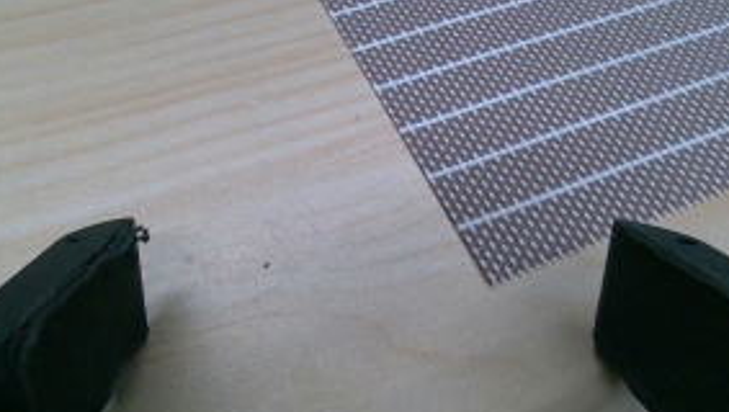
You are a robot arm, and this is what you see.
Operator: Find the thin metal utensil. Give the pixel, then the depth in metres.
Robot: no thin metal utensil in this image
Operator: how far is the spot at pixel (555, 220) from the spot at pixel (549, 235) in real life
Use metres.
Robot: 0.004 m
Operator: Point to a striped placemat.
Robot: (604, 70)
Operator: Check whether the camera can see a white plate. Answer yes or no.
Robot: no
